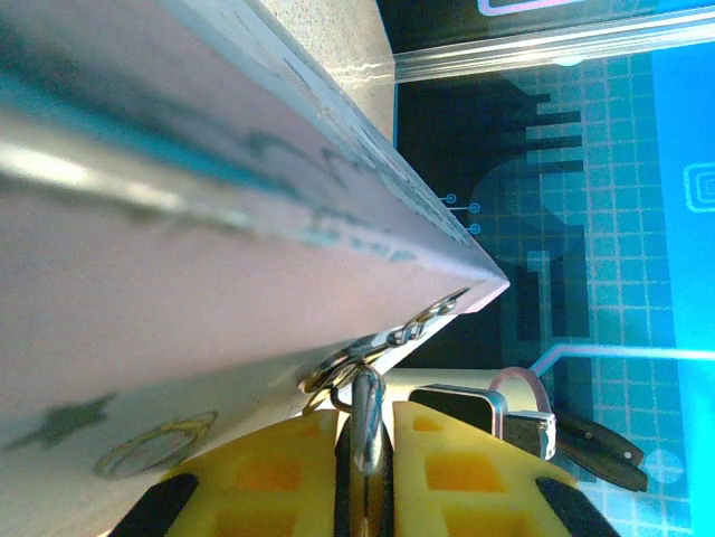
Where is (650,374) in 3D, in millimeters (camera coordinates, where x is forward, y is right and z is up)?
(611, 417, -151)

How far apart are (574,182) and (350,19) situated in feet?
1.417

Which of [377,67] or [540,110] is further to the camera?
[540,110]

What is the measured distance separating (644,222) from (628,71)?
0.830 feet

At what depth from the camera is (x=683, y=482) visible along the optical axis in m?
0.579

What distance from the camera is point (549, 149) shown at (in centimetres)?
71.1

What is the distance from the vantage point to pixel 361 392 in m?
0.070

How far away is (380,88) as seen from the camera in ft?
2.063

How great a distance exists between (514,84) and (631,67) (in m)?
0.180

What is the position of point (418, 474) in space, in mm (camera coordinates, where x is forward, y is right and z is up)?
(63, 9, -30)

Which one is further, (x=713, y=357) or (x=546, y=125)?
(x=546, y=125)

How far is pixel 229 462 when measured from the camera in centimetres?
6.6

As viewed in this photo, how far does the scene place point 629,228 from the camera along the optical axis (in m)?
0.655

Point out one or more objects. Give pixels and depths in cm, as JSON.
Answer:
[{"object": "thin silvery shackle", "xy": [368, 401], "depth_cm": 6.9}]

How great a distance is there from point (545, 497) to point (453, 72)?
0.814 m

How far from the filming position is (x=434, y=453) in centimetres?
7.0

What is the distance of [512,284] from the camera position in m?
0.688

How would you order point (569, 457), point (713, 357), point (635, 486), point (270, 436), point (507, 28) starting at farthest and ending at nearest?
point (507, 28), point (713, 357), point (569, 457), point (635, 486), point (270, 436)
